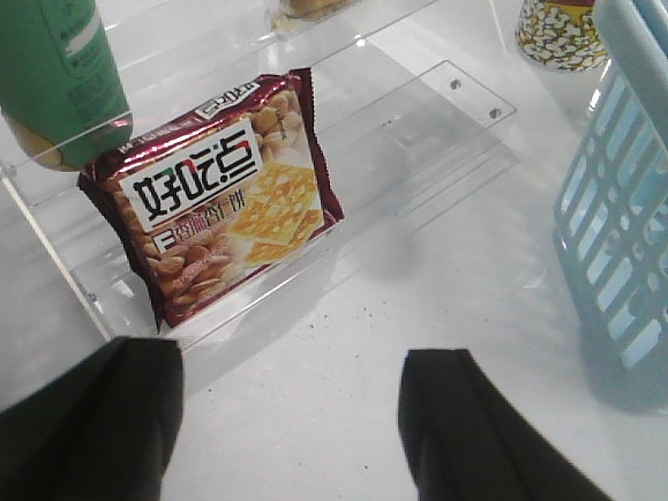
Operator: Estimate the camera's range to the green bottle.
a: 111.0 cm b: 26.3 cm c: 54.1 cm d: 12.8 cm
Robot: b
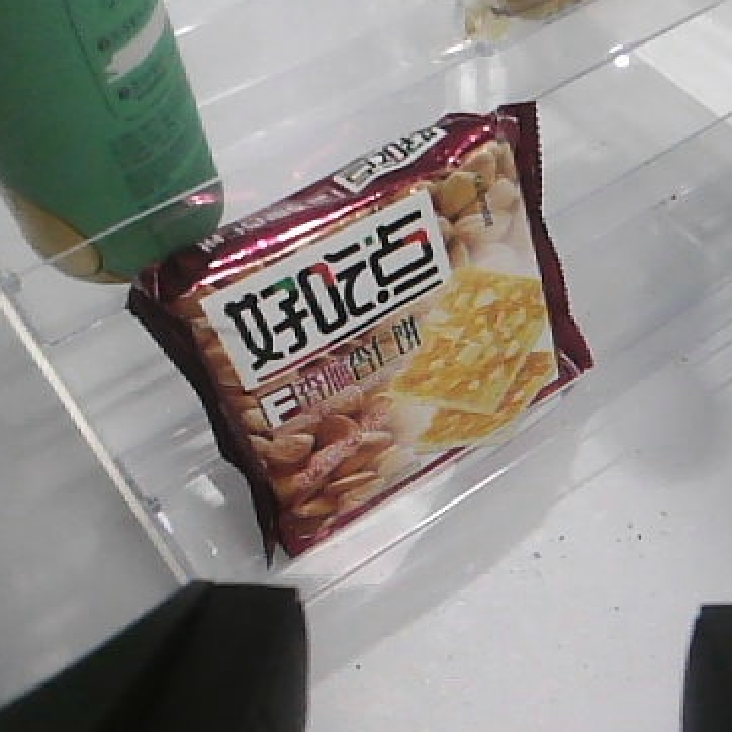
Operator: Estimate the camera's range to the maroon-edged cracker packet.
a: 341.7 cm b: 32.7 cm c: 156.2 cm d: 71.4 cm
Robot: b
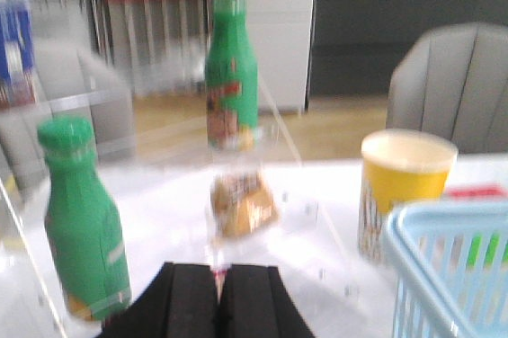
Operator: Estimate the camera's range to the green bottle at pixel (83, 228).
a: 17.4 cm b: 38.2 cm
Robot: b
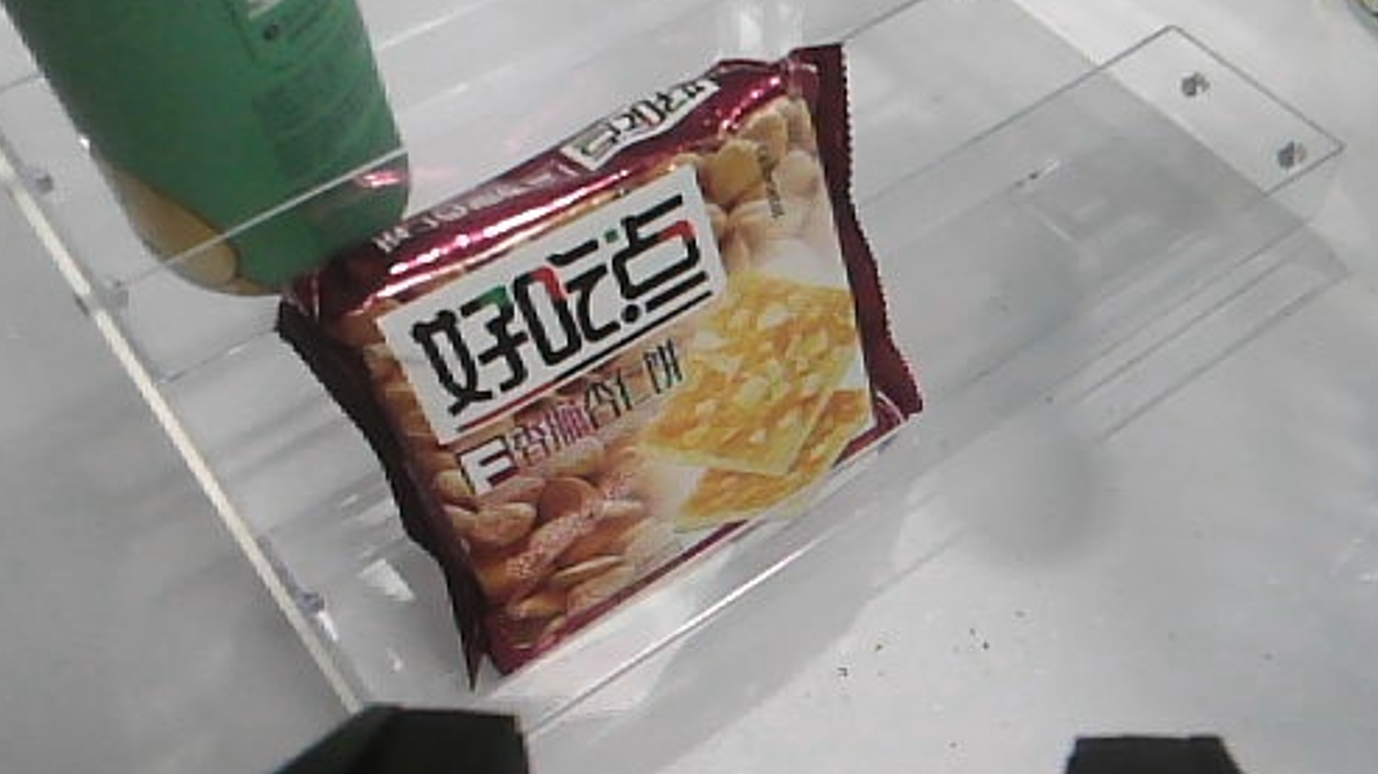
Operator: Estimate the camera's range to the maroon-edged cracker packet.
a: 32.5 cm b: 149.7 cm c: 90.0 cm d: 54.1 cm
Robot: a
